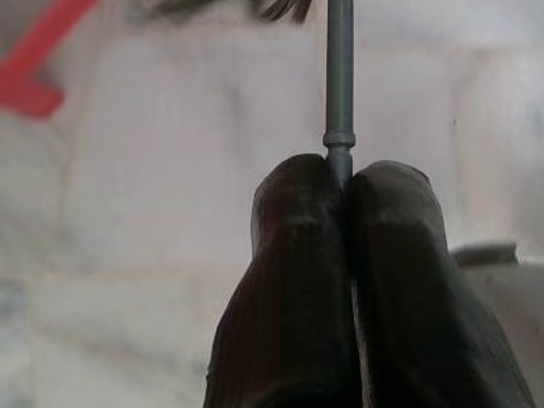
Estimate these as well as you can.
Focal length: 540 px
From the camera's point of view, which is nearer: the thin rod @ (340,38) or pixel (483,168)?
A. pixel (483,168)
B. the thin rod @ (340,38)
B. the thin rod @ (340,38)
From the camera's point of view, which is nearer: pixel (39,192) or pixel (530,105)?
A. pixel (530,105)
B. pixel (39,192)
A. pixel (530,105)
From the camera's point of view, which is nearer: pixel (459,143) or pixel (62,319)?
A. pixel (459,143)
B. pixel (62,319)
A. pixel (459,143)
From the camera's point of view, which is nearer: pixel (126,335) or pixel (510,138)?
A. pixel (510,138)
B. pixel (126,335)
A. pixel (510,138)
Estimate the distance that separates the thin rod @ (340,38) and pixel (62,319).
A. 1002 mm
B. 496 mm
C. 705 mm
C. 705 mm
